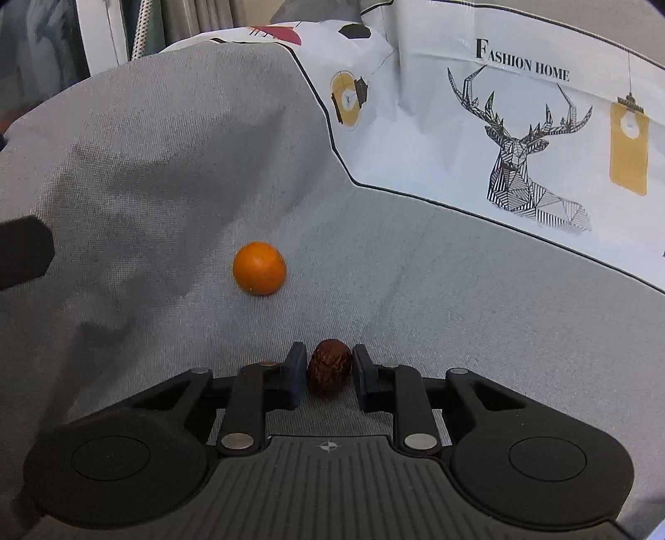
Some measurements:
Operator: Which would be the incorrect pick if the instruction was 'take the one on the left in this view', the deer at pixel <513, 183> or the small orange at pixel <259, 268>?
(A) the small orange
(B) the deer
Robot: B
Operator: After turning the printed photo 180 degrees, which side of the small orange at pixel <259, 268> is the deer at pixel <513, 183> on, right or left?
(A) right
(B) left
Robot: B
